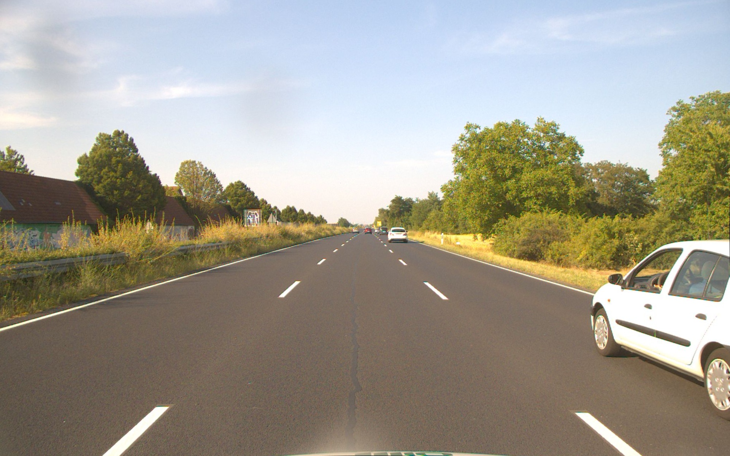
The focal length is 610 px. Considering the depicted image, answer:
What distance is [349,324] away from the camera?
9.45m

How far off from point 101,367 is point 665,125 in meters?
49.4

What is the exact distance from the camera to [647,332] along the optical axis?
634 cm

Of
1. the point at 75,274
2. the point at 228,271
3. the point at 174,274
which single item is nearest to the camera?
the point at 75,274

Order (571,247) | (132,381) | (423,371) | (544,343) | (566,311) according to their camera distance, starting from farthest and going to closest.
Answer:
1. (571,247)
2. (566,311)
3. (544,343)
4. (423,371)
5. (132,381)

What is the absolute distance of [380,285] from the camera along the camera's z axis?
15706 mm

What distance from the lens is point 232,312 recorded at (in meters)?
10.9

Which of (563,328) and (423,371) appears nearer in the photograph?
(423,371)

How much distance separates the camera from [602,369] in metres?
6.65

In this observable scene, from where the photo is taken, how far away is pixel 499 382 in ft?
19.6

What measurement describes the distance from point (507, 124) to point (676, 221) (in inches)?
615

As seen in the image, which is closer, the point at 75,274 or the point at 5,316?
the point at 5,316

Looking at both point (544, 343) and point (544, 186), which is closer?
point (544, 343)

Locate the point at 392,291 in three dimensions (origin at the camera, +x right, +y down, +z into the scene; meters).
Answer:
(0.51, 1.48, 14.26)

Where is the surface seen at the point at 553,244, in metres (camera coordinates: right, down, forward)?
(9.25, 1.00, 31.06)

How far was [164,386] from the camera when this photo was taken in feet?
19.0

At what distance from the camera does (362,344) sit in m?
7.90

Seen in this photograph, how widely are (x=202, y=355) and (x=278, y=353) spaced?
87cm

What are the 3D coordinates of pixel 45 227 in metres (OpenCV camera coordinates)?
(-26.70, 0.28, 50.33)

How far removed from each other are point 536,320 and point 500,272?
34.4 ft

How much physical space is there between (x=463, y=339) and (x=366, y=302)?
4064mm

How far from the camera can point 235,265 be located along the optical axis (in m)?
23.7

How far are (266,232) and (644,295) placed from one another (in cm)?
3814
